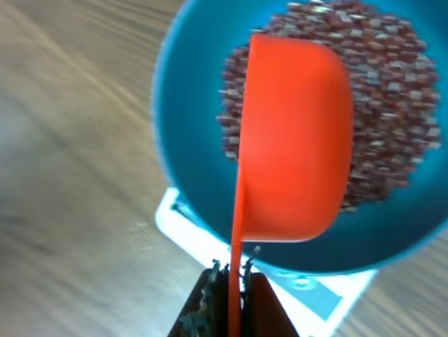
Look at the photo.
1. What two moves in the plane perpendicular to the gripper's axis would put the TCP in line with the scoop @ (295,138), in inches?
right 0.5 inches / up 1.3 inches
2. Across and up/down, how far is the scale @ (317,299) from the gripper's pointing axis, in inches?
right 1.9 inches / down 5.3 inches
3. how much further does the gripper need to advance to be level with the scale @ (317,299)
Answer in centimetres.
12.9 centimetres
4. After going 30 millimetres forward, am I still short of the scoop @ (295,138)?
no
